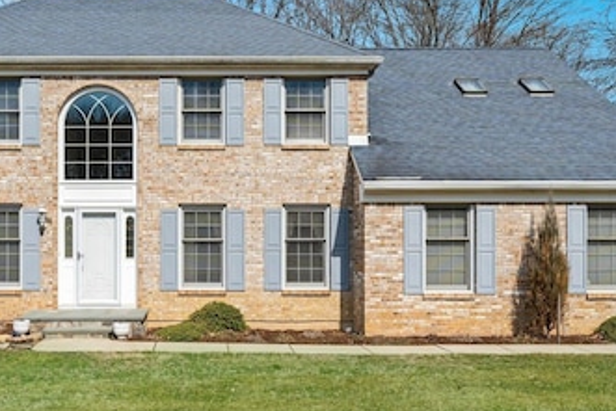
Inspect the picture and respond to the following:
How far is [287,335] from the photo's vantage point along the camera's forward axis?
15314 millimetres

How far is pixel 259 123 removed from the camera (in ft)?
54.8

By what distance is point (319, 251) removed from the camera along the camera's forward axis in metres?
16.7

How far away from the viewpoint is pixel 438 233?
52.2 ft

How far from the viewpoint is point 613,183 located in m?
16.0

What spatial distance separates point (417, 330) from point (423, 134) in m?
4.55

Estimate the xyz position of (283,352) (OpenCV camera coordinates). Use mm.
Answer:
(-426, 2551, 12897)

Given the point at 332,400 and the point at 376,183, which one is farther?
the point at 376,183

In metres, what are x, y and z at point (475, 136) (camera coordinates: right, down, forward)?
(3.67, -1.51, 17.46)

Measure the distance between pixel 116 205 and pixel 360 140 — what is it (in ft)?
18.3

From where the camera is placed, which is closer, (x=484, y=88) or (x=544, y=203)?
(x=544, y=203)

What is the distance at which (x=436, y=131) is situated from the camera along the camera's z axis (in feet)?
58.0

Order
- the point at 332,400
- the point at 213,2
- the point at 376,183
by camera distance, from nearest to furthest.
the point at 332,400 → the point at 376,183 → the point at 213,2

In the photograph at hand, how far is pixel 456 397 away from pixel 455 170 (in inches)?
283

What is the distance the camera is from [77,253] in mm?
16151

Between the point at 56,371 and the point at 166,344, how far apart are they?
3068mm

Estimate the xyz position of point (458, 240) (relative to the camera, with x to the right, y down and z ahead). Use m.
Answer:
(3.06, 0.75, 15.96)

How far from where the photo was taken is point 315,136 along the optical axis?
668 inches

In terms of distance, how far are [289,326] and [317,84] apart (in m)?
5.41

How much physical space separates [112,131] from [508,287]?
30.0 ft

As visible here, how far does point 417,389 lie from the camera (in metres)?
9.97

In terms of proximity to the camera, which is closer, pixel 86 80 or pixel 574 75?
pixel 86 80

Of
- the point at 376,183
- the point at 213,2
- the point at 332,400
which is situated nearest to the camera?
the point at 332,400
